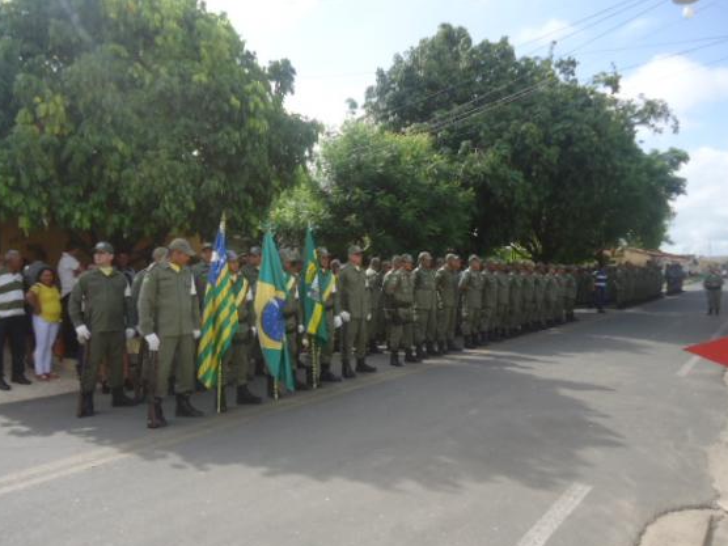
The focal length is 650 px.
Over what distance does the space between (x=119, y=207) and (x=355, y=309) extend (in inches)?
156

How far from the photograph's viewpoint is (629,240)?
108ft

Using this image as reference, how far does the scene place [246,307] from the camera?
828 centimetres

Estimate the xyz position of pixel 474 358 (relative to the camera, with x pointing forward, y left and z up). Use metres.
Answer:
(12.01, -2.05, -1.58)

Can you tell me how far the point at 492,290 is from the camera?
14.4 m

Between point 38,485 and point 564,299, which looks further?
point 564,299

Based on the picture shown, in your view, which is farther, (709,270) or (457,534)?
(709,270)

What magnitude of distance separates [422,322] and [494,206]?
1164cm

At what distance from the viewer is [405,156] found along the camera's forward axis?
58.4 feet

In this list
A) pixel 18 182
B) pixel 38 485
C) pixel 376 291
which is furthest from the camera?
pixel 376 291

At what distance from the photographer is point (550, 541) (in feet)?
13.2

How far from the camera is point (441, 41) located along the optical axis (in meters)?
24.4

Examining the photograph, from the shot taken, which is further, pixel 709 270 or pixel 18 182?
pixel 709 270

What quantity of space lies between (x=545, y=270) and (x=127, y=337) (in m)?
13.8

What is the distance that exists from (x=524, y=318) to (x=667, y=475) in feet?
37.8

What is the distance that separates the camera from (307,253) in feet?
30.8

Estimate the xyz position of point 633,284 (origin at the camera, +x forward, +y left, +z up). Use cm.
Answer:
(2766, -1148, -50)

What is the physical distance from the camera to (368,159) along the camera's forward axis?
17.1 metres

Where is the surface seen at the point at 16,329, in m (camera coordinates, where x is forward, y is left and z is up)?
(8.85, 4.78, -0.77)

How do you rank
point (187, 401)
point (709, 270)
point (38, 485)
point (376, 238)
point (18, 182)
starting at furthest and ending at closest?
point (709, 270), point (376, 238), point (18, 182), point (187, 401), point (38, 485)

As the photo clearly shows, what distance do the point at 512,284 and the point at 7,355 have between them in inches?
432

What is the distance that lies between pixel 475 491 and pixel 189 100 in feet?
24.1

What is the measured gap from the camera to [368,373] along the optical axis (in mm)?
10209
